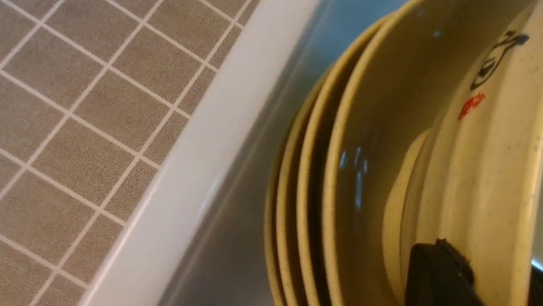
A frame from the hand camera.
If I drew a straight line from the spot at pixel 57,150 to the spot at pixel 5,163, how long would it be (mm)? ~29 mm
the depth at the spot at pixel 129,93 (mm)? ~311 mm
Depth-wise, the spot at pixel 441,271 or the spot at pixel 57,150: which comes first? The spot at pixel 441,271
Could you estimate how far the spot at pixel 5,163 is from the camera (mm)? ~278 mm
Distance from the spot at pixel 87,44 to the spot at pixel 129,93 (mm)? ~43 mm
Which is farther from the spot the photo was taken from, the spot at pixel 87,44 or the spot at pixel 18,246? The spot at pixel 87,44
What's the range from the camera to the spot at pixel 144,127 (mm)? ~304 mm
